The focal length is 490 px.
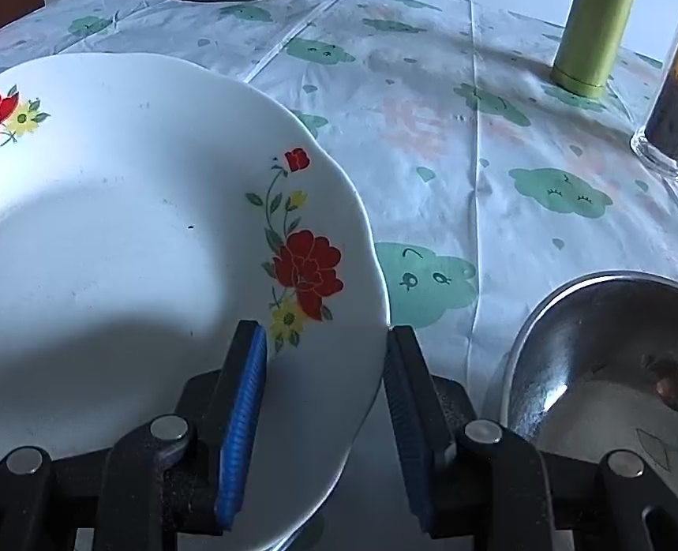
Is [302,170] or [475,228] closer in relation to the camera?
[302,170]

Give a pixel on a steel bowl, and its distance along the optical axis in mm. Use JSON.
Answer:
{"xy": [671, 402], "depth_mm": 134}

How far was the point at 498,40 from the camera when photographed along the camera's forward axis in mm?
479

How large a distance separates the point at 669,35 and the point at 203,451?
2.009 meters

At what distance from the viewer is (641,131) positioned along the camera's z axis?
0.348m

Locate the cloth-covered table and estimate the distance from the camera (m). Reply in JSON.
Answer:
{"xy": [434, 110], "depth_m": 0.329}

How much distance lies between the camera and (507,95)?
370 millimetres

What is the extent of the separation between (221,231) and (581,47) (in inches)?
16.11

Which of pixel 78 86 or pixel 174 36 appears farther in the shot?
pixel 174 36

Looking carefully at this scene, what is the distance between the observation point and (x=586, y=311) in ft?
0.461

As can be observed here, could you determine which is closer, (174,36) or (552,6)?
(174,36)

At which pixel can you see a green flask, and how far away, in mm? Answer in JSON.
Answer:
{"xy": [604, 0], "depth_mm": 344}

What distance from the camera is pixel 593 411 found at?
14.1cm

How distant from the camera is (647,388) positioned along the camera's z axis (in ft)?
0.455

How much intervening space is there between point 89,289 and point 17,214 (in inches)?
1.66

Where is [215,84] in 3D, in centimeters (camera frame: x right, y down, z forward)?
(-4.2, -6.5, 15.4)

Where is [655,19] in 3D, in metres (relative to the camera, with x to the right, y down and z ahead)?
(1.194, -0.892, 1.326)

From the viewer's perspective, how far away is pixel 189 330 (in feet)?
0.455

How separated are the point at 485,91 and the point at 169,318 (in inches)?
12.92

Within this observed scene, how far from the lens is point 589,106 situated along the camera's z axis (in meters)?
0.389
